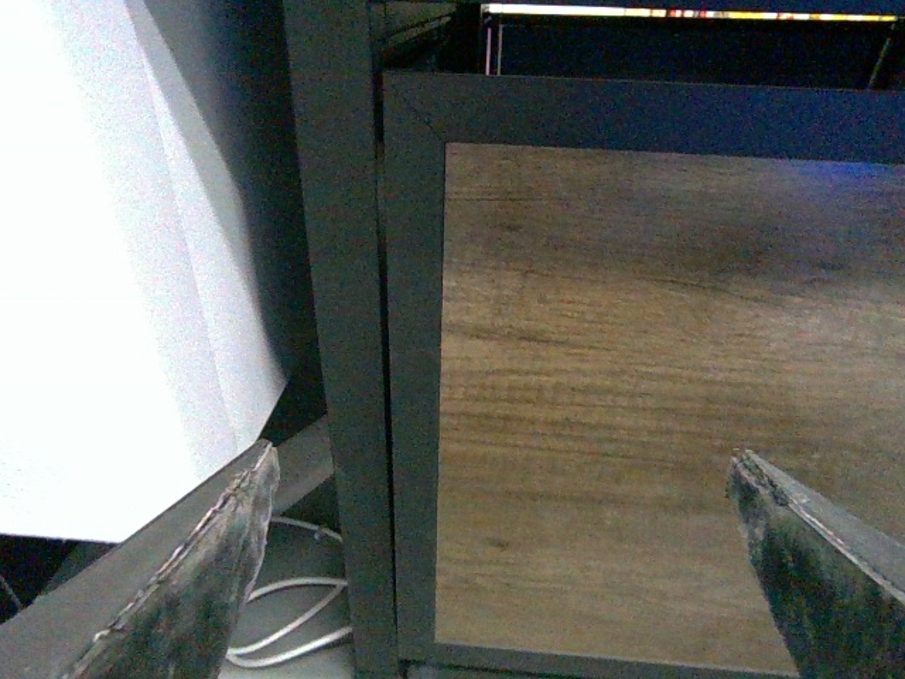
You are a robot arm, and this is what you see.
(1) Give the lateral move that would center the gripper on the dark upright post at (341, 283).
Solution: Left: 0.064 m.
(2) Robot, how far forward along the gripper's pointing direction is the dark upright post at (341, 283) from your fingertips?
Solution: 0.182 m.
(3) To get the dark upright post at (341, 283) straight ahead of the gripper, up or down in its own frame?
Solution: Down.
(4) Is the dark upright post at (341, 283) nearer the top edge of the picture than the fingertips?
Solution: Yes.
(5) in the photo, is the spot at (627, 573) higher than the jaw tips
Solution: No.
